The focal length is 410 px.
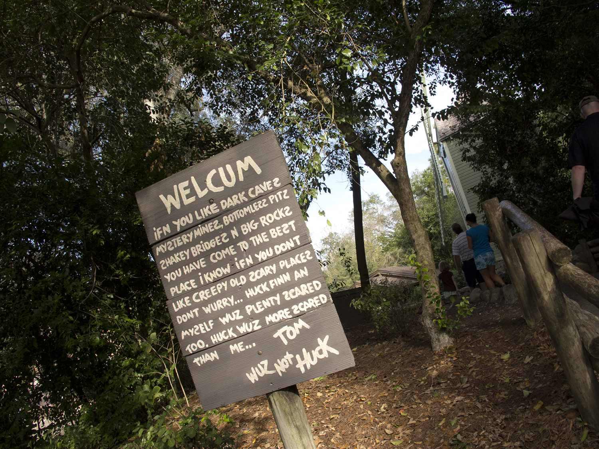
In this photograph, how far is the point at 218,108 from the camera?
9195 mm

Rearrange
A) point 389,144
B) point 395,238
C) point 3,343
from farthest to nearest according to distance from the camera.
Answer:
point 395,238 > point 389,144 > point 3,343

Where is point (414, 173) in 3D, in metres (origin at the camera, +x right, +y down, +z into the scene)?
(11.49, -5.08, 41.38)

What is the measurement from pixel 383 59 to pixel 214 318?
4083 mm

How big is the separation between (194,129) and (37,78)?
315cm

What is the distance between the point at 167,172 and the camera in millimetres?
6246

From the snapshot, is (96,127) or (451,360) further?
(96,127)

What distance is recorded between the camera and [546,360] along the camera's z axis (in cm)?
393

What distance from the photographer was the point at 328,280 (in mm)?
32469

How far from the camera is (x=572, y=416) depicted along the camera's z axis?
9.75 ft

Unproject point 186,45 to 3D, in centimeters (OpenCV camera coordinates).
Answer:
(-207, -327, 756)

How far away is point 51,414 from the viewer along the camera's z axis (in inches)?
189

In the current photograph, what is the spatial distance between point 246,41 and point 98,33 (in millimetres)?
2968

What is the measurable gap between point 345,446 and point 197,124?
6579 mm

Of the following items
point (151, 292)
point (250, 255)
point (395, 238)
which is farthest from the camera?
point (395, 238)

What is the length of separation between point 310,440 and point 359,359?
3.64m

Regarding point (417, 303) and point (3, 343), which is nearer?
point (3, 343)

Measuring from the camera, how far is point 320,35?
6.21 metres

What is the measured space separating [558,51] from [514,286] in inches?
265

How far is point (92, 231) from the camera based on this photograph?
5.02 metres

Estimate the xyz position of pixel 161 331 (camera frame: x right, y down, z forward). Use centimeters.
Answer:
(-190, 147, 569)

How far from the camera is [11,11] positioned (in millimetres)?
7434

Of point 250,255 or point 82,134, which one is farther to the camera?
point 82,134
